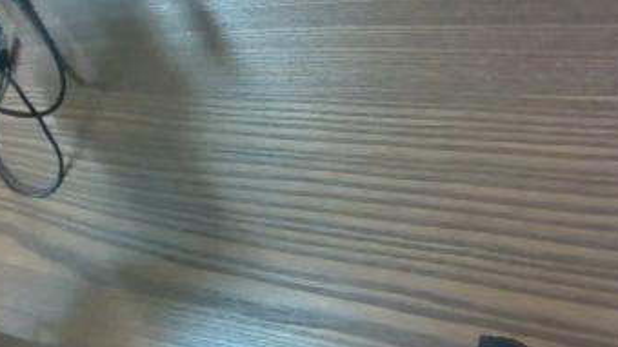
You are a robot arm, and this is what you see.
> Does the camera see the surface at (273, 49) at a greater distance than the surface at (604, 168)? Reply YES or NO.
YES.
> Determine the distance from the surface at (104, 191) to the surface at (604, 168). (in cm)
31.6
> From where this photo was taken, how far away is the surface at (568, 166)? (in cm)
32.7
> Compared with the surface at (337, 158), is the surface at (104, 191) farther from the camera? Reply YES or NO.
YES.
> At what distance from the camera does the surface at (206, 202) appear? (in cm)
39.9
> From the surface at (206, 275), how far is the surface at (206, 202)? (in cm)
5.0
> Measure the straight-line distance from the surface at (568, 166) to the surface at (337, 158). (in cm)
12.0
